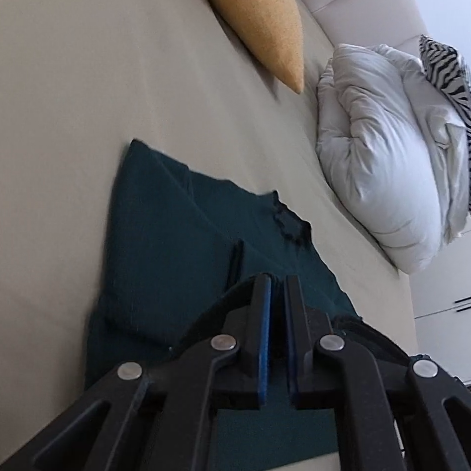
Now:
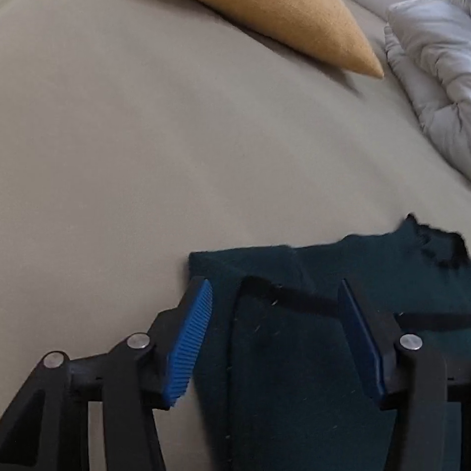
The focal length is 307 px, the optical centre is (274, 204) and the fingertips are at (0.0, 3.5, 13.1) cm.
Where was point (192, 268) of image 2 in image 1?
[130, 148]
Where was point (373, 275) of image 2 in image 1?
[233, 211]
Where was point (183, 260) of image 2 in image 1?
[126, 141]
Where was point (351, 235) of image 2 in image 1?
[228, 180]
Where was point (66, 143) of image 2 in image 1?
[82, 39]
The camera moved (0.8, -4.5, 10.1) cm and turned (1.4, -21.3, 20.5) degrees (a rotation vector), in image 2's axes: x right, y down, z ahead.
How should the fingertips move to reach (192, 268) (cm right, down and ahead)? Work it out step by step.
Match in image 1: (130, 148)
Lens distortion: noticeable, but triangulation still works here
Corrected for the turn = (130, 148) rotated by (-1.4, 21.3, -20.5) degrees = (244, 190)
Disparity in y = 190 − 268 = -78 px
Pixels from centre = 190 − 204 = -14 px
Depth = (focal length × move down − pixels from centre × move ahead) ÷ disparity = (307 × (-4.5) − (-14) × 10.1) ÷ (-78) = (-1381.5 − (-141.4)) ÷ (-78) = -1240.1 ÷ (-78) = 15.9 cm
Right of the camera ≈ -4.4 cm
Down from the camera ≈ 3.5 cm
From the fingertips = (right, down, depth) − fingertips = (-4.4, 3.5, 15.9) − (0.0, 3.5, 13.1) = (-4.4, 0.0, 2.8) cm
Between the fingers? no
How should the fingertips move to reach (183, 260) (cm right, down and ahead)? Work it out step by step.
Match in image 1: (126, 141)
Lens distortion: noticeable, but triangulation still works here
Corrected for the turn = (126, 141) rotated by (-1.4, 21.3, -20.5) degrees = (239, 186)
Disparity in y = 186 − 260 = -74 px
Pixels from centre = 186 − 204 = -18 px
Depth = (focal length × move down − pixels from centre × move ahead) ÷ disparity = (307 × (-4.5) − (-18) × 10.1) ÷ (-74) = (-1381.5 − (-181.8)) ÷ (-74) = -1199.7 ÷ (-74) = 16.2 cm
Right of the camera ≈ -5.0 cm
Down from the camera ≈ 3.1 cm
From the fingertips = (right, down, depth) − fingertips = (-5.0, 3.1, 16.2) − (0.0, 3.5, 13.1) = (-5.0, -0.4, 3.1) cm
Between the fingers? no
